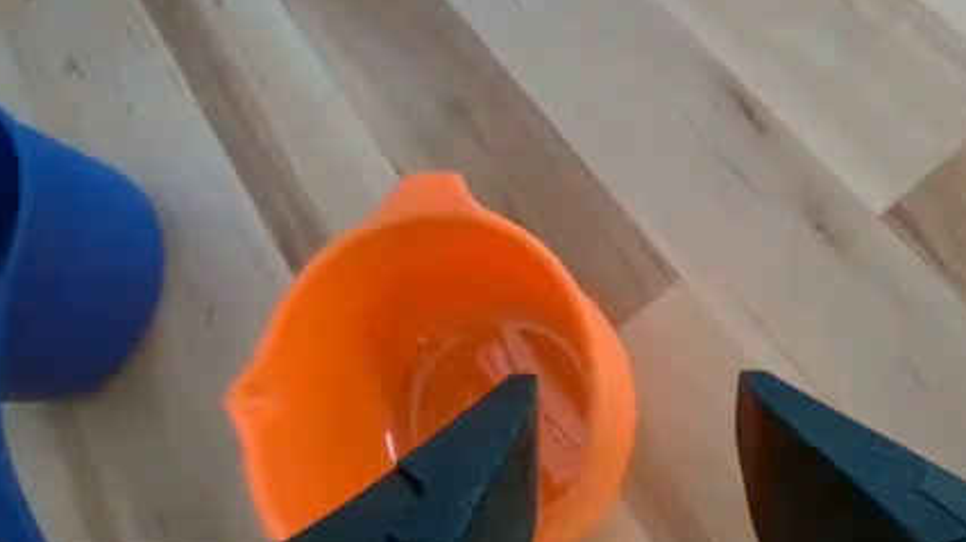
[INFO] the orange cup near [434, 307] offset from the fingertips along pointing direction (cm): 6.9
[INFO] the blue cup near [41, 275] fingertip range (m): 0.173
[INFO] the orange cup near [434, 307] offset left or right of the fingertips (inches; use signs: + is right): -1.8
